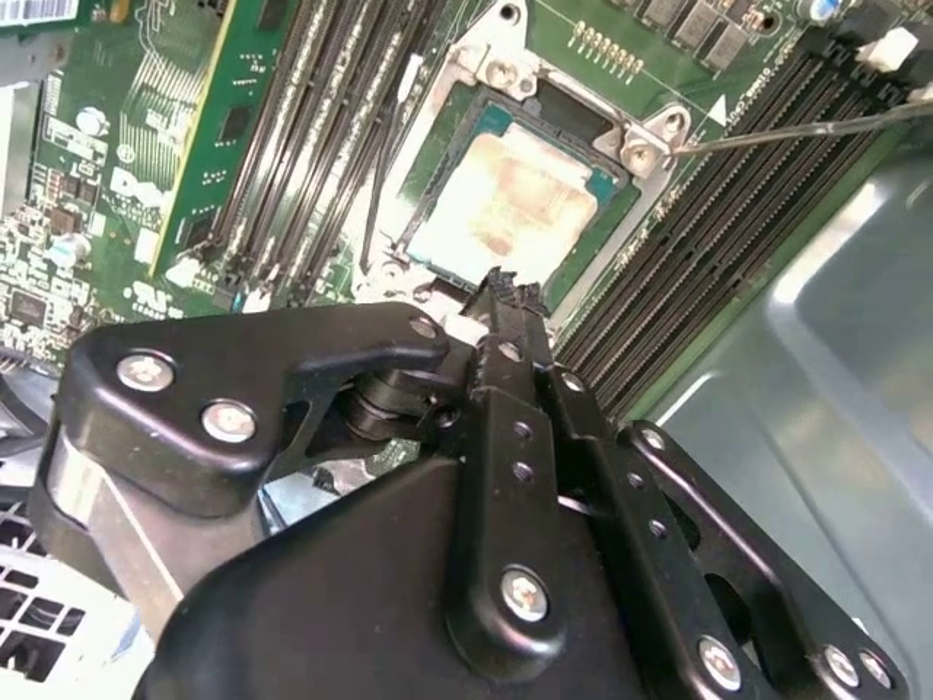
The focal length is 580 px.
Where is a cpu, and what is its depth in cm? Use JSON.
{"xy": [510, 199], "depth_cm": 17.2}
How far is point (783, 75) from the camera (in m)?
0.156
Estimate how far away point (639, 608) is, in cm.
7.2
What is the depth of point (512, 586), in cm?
6.2
